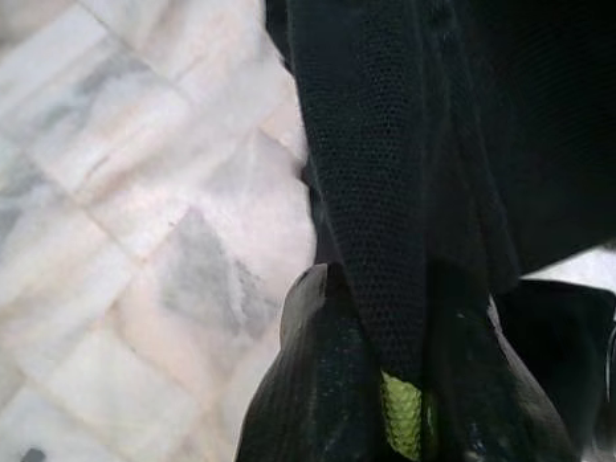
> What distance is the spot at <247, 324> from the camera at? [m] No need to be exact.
0.85 metres from the camera.
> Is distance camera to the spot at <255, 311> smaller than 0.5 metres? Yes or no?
no
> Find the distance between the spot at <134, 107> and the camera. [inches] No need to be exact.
It's roughly 39 inches from the lens.
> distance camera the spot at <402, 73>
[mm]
About 80 millimetres from the camera.
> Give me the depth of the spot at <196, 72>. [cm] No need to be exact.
The depth is 98 centimetres.
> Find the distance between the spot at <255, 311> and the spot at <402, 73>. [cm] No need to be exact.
Roughly 79 centimetres.
